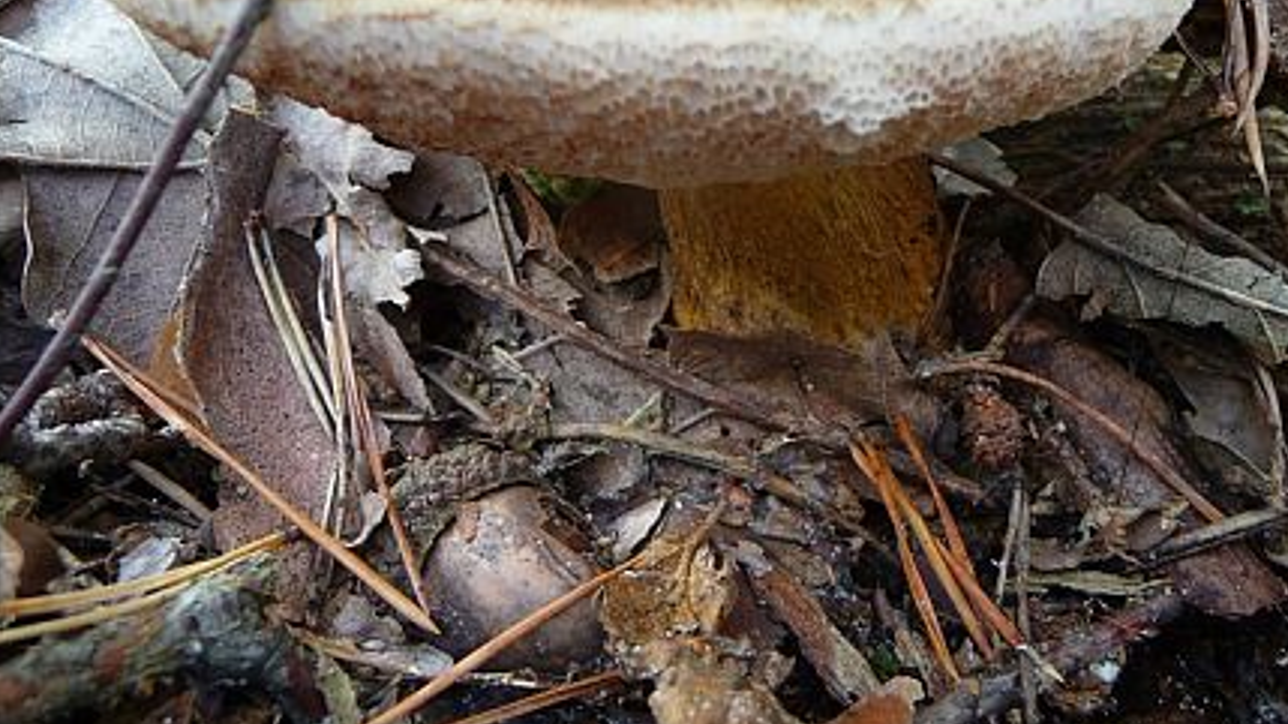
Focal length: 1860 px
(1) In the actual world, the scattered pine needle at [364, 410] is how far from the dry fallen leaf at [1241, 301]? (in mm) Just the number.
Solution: 100
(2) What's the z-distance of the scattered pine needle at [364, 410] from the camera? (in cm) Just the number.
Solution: 20.0
